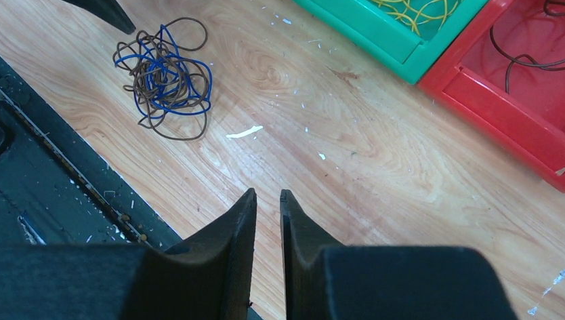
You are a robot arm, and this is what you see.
> Seen from the camera, which is farther off, the spot at column 60, row 210 or the spot at column 397, row 26?
spot at column 60, row 210
> How far back from the lens is the spot at column 15, row 207? (Unit: millimeters) Number only.
293
> Which one's further back, the spot at column 269, row 53 or the spot at column 479, row 150?
spot at column 269, row 53
> How far into the scene is the spot at column 367, row 236, counting from the camera? (Unit: millimeters) Number only.
235
> What depth does the camera see the spot at column 539, row 249 at? (Unit: millimeters) Number only.
213
> In the actual world, the spot at column 539, row 249 is how far from the spot at column 269, row 53? (Unit: millimeters) Number only.
261
